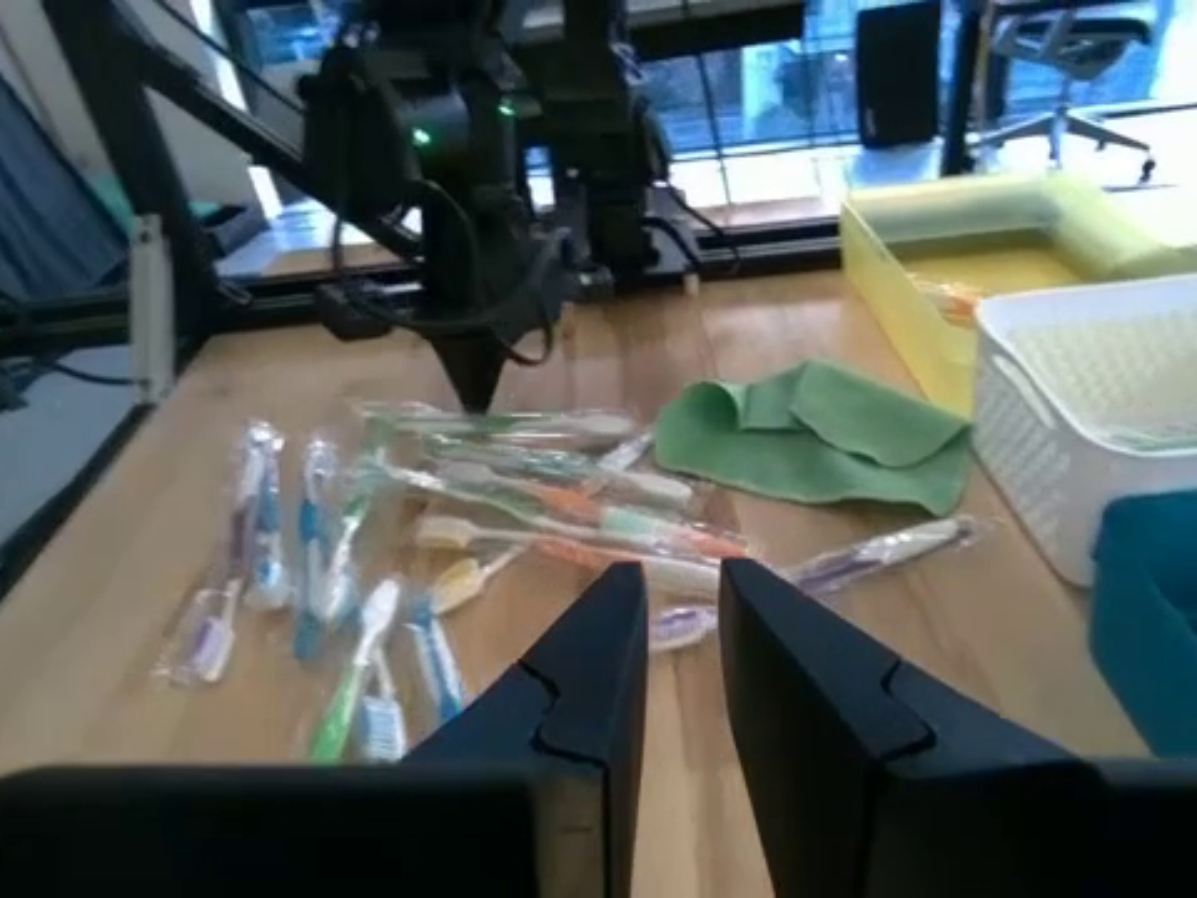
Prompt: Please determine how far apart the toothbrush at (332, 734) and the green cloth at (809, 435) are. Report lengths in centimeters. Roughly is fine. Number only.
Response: 30

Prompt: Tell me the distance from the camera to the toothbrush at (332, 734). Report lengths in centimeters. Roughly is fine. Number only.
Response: 33

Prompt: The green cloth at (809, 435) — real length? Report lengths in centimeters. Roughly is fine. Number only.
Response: 18

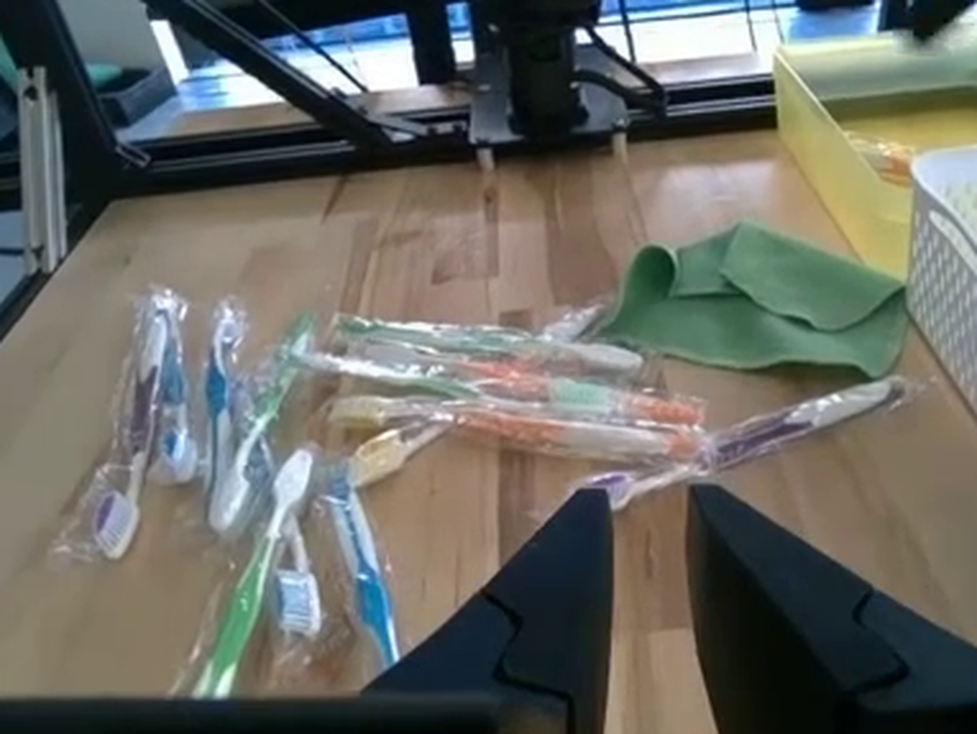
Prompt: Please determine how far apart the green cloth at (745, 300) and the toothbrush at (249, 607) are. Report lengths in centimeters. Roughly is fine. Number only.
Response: 30

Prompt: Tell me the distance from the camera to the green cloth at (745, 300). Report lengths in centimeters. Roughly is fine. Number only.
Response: 48

